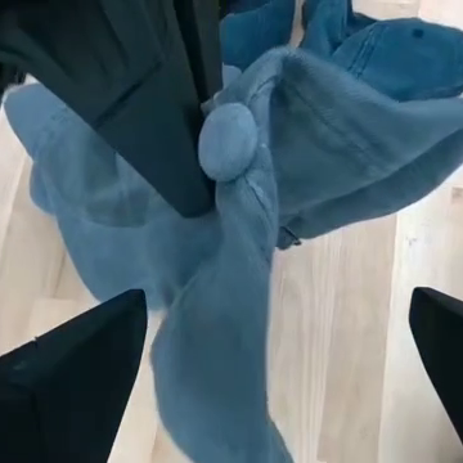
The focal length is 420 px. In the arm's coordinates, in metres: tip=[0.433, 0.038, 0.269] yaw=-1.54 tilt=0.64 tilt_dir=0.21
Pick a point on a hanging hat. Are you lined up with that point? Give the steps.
Hanging hat: at (247, 220)
Going straight down, the gripper lands at: (286, 334)
Gap right in the image ≈ -0.005 m
Gap up in the image ≈ 0.017 m
Image right, in the arm's axes = (cos(yaw), sin(yaw)) = (cos(-1.54), sin(-1.54)) = (0.031, -1.000)
Image up, in the arm's axes = (-sin(yaw), cos(yaw)) = (1.000, 0.031)
Move = gap right * image right + gap up * image up = -0.005 * (0.031, -1.000) + 0.017 * (1.000, 0.031) = (0.017, 0.006) m
Goal = tip + move = (0.433, 0.038) + (0.017, 0.006) = (0.450, 0.044) m
Length of the move = sqrt(0.017^2 + 0.006^2) = 0.018 m
Lined up (within 0.02 m)? 0.018 < 0.02, so yes
